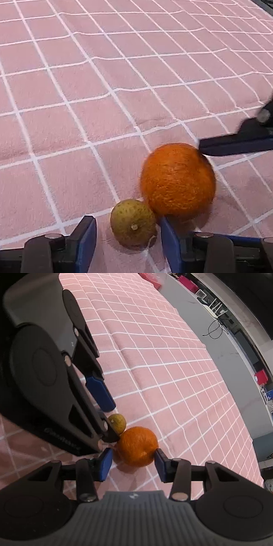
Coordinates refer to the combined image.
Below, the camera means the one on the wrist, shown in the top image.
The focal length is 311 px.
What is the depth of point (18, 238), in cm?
15.5
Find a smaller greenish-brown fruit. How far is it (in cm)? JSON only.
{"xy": [133, 223], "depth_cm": 15.5}
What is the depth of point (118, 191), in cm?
19.0
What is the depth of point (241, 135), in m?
0.15
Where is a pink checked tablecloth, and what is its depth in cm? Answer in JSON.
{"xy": [3, 88], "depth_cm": 22.4}
